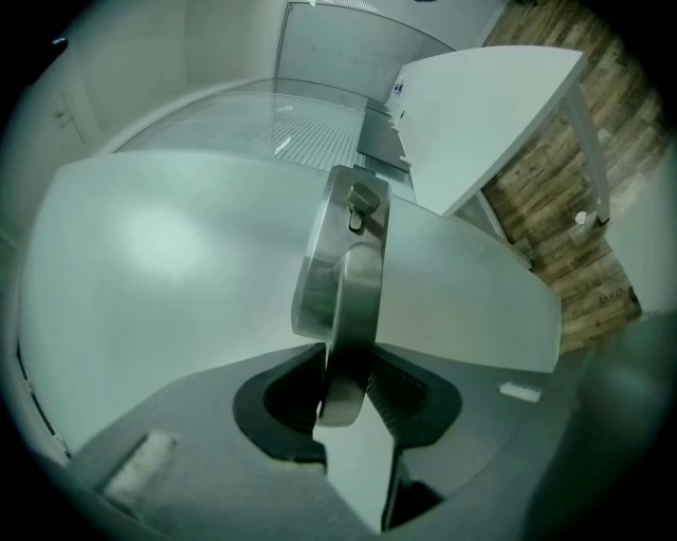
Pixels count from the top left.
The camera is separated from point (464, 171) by 0.295 m.
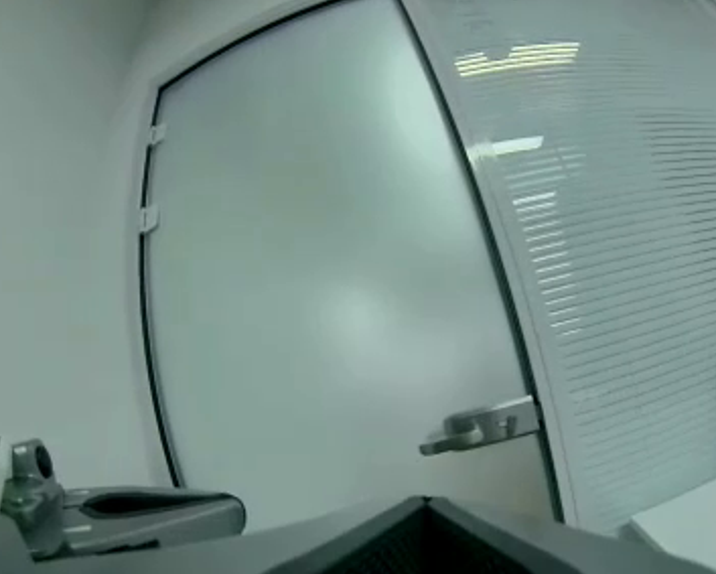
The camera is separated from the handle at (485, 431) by 0.457 m.
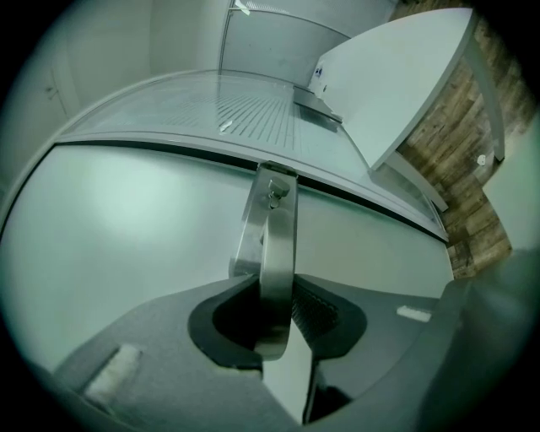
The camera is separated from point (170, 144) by 0.187 m.
